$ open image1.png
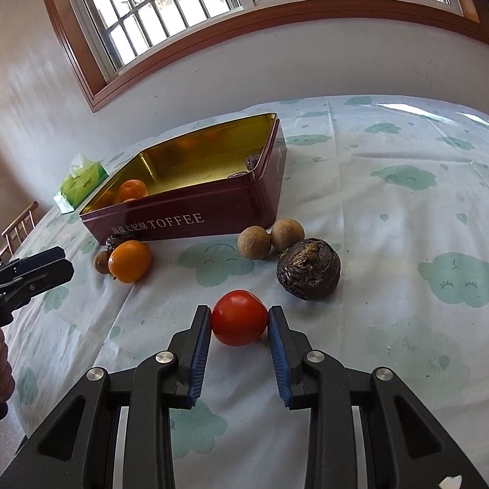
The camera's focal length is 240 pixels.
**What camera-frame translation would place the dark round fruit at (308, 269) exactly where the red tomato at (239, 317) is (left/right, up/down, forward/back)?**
left by 3.7 centimeters, down by 2.1 centimeters, back by 1.6 centimeters

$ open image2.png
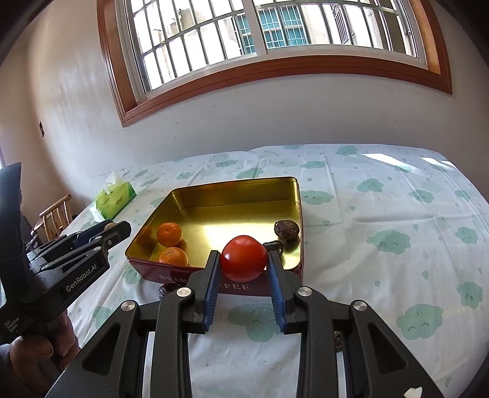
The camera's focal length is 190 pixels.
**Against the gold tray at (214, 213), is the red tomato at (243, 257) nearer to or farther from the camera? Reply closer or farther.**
closer

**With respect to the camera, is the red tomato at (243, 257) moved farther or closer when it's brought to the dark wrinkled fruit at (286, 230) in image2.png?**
farther

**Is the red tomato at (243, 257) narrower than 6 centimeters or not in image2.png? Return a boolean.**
true

